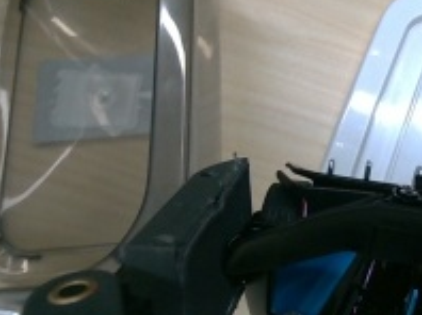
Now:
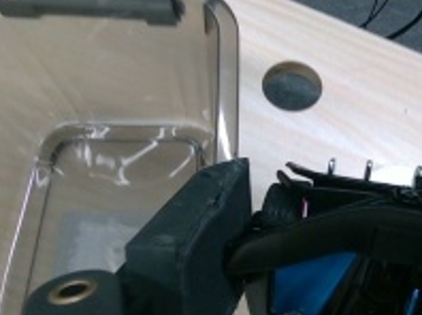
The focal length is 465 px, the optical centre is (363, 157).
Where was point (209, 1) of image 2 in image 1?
out of view
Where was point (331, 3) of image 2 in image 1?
out of view
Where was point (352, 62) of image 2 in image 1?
out of view
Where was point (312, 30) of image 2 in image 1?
out of view
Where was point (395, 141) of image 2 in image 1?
out of view
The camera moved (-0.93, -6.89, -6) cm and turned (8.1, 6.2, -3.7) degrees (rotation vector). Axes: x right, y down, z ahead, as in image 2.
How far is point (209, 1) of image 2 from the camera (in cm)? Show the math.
Same point in image 1: out of view, so can't triangulate
Depth ≈ 24.9 cm
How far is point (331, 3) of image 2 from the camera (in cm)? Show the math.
Same point in image 1: out of view, so can't triangulate
Depth ≈ 122.6 cm
